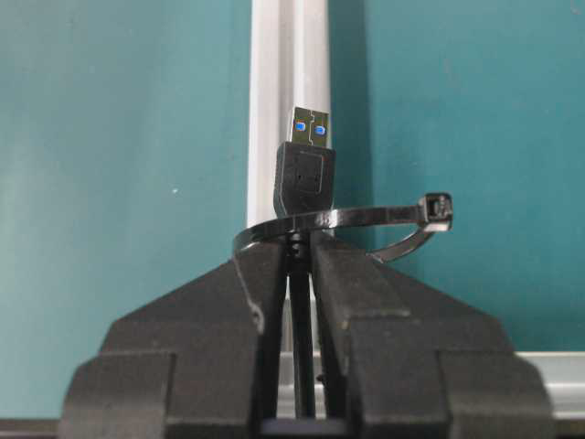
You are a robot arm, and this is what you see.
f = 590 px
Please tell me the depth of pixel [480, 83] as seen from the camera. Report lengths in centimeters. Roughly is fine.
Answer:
26 centimeters
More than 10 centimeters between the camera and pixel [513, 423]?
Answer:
No
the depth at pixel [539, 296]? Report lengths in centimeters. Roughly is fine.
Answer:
23 centimeters
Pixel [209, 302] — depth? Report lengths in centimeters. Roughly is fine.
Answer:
9 centimeters
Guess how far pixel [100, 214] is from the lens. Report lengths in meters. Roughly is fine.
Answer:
0.23 meters
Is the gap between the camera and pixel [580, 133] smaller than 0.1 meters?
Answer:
No
